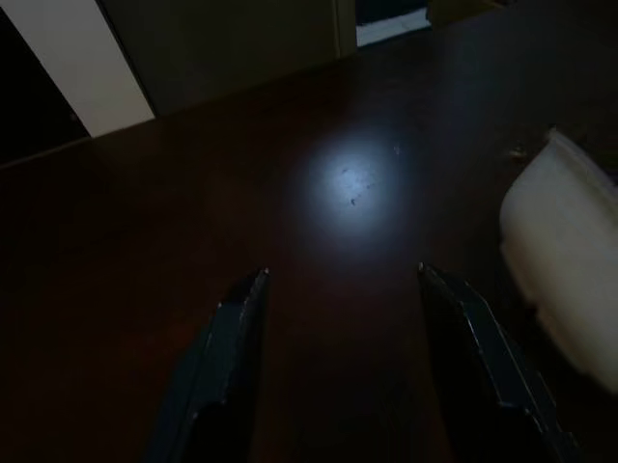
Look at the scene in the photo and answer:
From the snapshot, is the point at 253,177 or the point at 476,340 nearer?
the point at 476,340

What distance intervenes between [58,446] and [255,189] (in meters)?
0.216

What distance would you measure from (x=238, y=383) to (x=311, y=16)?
973 mm

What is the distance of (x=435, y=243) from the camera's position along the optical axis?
25.7 cm

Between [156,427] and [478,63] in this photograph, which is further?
[478,63]

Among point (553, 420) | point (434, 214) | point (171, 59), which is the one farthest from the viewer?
point (171, 59)

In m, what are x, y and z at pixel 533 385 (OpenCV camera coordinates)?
(0.038, 0.027, 0.065)

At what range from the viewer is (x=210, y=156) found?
1.263 feet

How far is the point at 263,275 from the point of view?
0.349 feet

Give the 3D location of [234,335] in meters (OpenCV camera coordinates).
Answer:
(-0.015, 0.022, 0.076)

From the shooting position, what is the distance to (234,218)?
31.4 centimetres

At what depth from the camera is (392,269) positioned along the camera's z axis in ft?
0.819

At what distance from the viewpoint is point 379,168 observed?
0.327 m

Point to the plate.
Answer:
[566,279]

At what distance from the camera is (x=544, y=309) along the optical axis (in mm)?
162

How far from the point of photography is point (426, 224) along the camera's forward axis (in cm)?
27.2

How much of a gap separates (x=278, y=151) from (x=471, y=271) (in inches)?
8.33

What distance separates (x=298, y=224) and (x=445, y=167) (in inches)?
5.01
